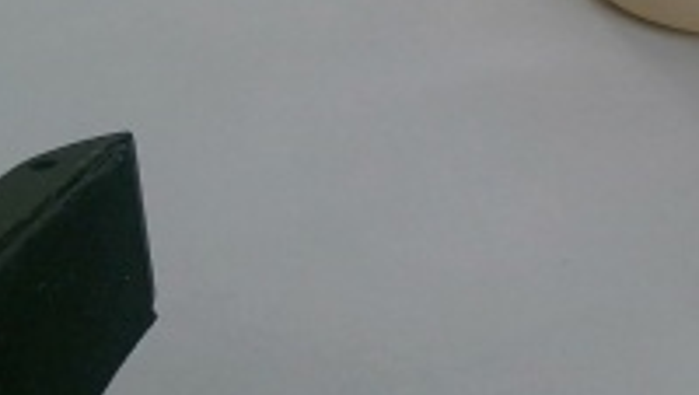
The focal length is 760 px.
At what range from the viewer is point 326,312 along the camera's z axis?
0.611 feet

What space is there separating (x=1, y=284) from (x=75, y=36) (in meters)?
0.231

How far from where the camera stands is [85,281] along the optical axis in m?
0.081

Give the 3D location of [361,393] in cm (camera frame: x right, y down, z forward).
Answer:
(0.3, 4.3, 17.0)

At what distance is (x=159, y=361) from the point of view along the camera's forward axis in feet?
0.571

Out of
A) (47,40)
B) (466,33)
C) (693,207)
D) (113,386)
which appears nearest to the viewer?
(113,386)

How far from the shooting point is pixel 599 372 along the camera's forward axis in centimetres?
17.5

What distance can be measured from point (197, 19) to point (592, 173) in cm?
16.1

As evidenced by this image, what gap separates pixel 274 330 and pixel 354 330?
19mm

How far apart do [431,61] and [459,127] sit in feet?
0.144

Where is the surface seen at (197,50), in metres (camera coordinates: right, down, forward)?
(-0.054, -0.053, 0.277)

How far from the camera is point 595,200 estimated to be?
223 mm

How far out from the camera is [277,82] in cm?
26.4

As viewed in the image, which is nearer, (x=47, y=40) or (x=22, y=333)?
(x=22, y=333)

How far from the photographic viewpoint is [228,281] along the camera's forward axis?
0.631 ft

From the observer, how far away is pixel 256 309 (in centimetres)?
18.6

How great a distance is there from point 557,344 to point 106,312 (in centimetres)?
12.5

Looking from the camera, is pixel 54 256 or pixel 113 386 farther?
pixel 113 386

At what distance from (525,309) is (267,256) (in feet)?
0.221

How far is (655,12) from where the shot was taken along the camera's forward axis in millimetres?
310

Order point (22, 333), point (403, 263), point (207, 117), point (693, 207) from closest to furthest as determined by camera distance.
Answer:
point (22, 333), point (403, 263), point (693, 207), point (207, 117)

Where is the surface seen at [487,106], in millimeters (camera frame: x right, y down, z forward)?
(49, -32, 260)

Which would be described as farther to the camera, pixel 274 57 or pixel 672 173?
pixel 274 57
